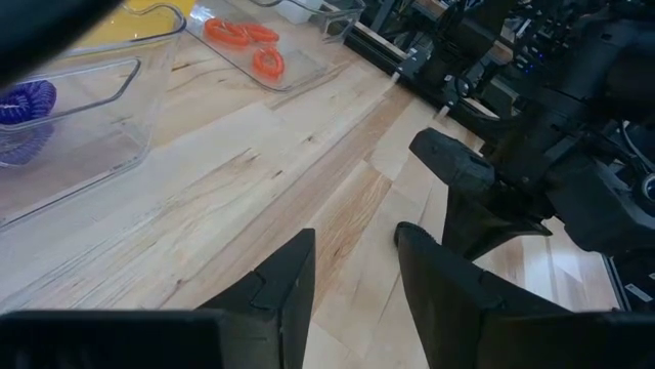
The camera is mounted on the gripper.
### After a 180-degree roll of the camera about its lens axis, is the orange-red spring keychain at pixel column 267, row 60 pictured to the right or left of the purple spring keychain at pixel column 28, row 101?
Left.

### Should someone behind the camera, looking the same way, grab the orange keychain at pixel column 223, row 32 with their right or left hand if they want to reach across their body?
Right.

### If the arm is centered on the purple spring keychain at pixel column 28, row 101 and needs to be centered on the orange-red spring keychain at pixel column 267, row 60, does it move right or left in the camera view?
Right.

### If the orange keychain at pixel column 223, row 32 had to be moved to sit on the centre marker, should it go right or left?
Right.

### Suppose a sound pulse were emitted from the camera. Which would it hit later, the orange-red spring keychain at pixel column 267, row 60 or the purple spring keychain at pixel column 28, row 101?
The orange-red spring keychain.

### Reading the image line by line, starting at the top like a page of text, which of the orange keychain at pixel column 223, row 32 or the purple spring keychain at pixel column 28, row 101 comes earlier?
The orange keychain.

